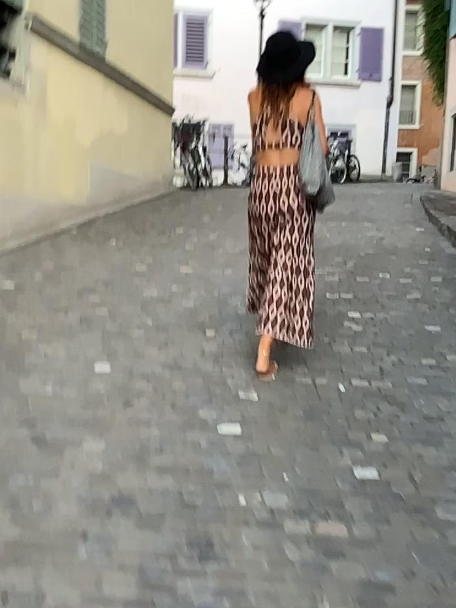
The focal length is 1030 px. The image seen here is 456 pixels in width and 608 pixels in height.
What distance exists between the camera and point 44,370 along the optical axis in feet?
15.4

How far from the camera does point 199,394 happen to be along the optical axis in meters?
4.62

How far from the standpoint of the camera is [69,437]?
4030 millimetres

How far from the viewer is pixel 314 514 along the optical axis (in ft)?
11.4

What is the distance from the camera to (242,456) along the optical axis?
3974 mm
